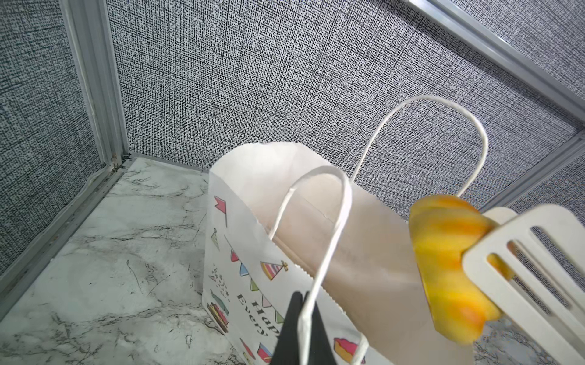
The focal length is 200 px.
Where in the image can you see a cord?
[339,226]

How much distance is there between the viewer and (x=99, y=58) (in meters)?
0.349

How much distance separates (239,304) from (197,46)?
0.412 metres

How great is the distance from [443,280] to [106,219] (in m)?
0.464

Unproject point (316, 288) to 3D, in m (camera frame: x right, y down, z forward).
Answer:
(0.008, 0.040, 0.083)

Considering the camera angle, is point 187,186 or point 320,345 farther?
point 187,186

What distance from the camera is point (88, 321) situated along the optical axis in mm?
255

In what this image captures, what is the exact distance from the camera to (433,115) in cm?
52.5

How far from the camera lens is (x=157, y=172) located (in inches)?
17.57

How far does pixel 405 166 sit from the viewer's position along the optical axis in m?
0.611

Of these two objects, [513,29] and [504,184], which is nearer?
[513,29]

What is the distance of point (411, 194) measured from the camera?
685mm

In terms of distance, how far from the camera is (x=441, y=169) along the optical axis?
0.640m

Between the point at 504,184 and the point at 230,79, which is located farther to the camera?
the point at 504,184

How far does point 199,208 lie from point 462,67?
0.651 metres

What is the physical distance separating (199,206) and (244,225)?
1.093 ft

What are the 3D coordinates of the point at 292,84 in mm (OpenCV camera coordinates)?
(-9, -199, 435)

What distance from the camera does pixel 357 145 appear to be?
0.543 m
